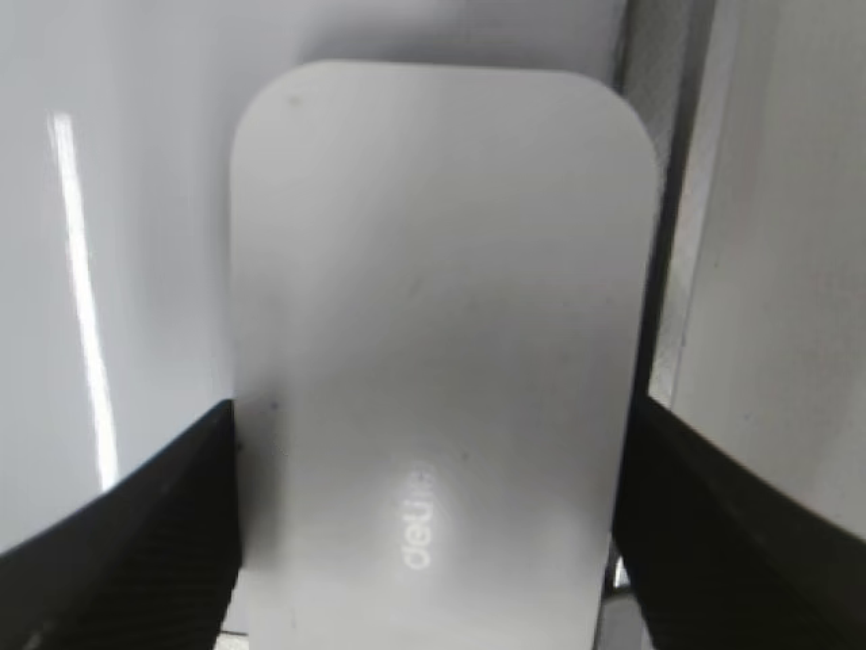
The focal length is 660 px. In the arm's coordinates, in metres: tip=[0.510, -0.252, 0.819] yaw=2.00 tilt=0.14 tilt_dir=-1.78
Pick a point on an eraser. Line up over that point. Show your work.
Eraser: at (433, 352)
Spot straight below the gripper: (429, 439)
Gap right in the picture ≈ 0.002 m
Gap up in the picture ≈ 0.023 m
Picture right, in the arm's axes = (cos(yaw), sin(yaw)) = (cos(2.00), sin(2.00)) = (-0.416, 0.909)
Picture up, in the arm's axes = (-sin(yaw), cos(yaw)) = (-0.909, -0.416)
Move = gap right · picture right + gap up · picture up = 0.002 · (-0.416, 0.909) + 0.023 · (-0.909, -0.416) = (-0.022, -0.008) m
Goal = tip + move = (0.510, -0.252) + (-0.022, -0.008) = (0.488, -0.260) m
Length of the move = √((-0.022)² + (-0.008)²) = 0.023 m
Lined up to begin with (within 0.02 m)? 0.023 ≥ 0.02, so no
